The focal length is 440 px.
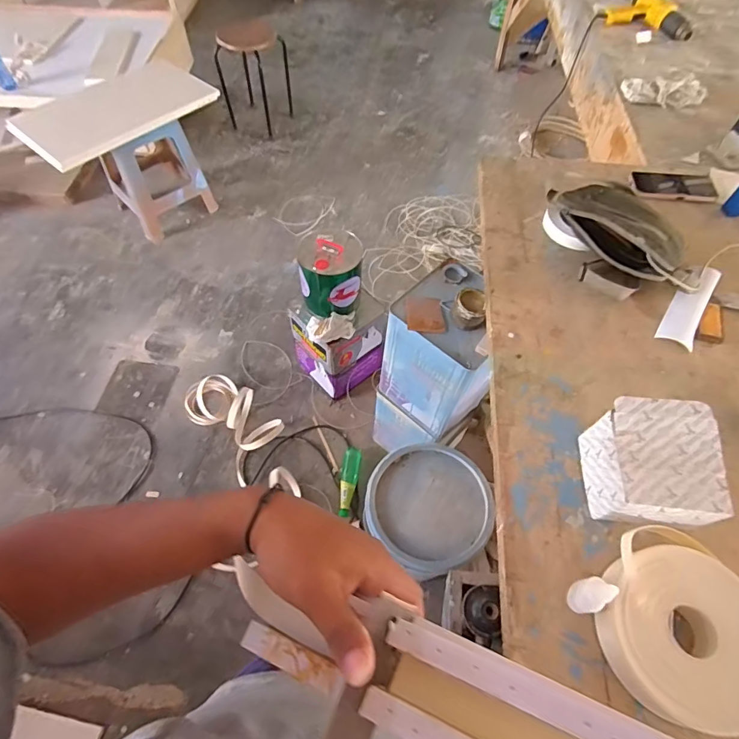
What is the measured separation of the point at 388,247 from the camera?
2029 millimetres

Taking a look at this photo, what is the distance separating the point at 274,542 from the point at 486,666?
0.143 meters

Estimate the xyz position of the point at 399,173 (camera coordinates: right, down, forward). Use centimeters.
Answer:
(16.3, -105.6, 238.8)

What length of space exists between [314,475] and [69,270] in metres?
1.478

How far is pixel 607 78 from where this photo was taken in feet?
4.330

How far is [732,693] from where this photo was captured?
18.45 inches

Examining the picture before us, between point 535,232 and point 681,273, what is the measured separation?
10.29 inches

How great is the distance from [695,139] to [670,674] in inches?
47.75

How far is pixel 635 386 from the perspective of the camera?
694mm

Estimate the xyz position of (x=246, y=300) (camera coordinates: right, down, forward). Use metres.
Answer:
(-0.525, -0.296, 1.894)

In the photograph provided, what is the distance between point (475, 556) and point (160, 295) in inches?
63.81

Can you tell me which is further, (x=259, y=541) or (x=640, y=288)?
(x=640, y=288)

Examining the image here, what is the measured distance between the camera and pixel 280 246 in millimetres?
2077

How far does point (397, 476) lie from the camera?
1.117m

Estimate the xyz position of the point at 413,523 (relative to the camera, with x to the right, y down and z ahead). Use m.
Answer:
(0.106, 0.369, 1.062)

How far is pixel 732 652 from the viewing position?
0.484 meters

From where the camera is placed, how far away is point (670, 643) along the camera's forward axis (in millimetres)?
489

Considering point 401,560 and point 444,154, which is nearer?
point 401,560

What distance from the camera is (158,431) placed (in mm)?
1551

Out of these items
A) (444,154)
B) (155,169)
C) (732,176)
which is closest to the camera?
(732,176)

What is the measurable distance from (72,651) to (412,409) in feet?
3.857

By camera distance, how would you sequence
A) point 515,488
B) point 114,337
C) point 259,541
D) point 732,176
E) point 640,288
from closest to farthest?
point 259,541 → point 515,488 → point 640,288 → point 732,176 → point 114,337

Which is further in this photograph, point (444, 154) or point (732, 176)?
point (444, 154)
